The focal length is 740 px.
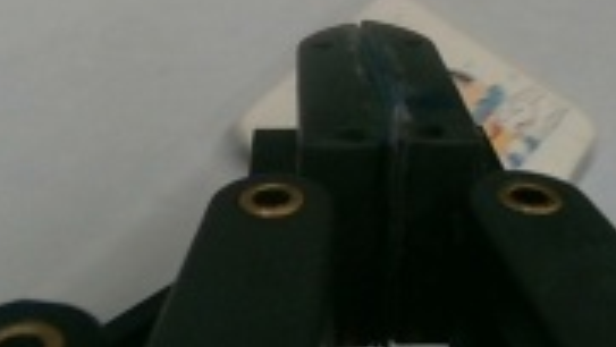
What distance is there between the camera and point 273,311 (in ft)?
0.21

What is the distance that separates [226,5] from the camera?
16.7cm

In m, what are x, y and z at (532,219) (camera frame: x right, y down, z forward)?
(0.023, 0.005, 0.076)

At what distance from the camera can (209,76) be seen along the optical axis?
156mm

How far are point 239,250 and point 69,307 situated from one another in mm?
16

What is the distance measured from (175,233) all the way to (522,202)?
7.3 cm

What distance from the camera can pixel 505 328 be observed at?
0.07m

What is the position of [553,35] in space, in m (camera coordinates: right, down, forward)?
(0.061, -0.034, 0.180)

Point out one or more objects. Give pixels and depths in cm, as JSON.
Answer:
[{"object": "small white card", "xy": [525, 124], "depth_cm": 16.2}]

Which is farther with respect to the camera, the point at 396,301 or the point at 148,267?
the point at 148,267

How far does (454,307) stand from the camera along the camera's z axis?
0.09 meters

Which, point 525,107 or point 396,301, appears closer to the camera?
point 396,301

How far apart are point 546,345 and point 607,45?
0.14m

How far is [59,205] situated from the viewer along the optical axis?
0.443 feet

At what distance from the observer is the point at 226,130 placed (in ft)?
0.49

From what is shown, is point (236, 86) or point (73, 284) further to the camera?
point (236, 86)

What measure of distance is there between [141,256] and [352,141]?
0.194 ft

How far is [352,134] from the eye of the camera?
0.290 feet
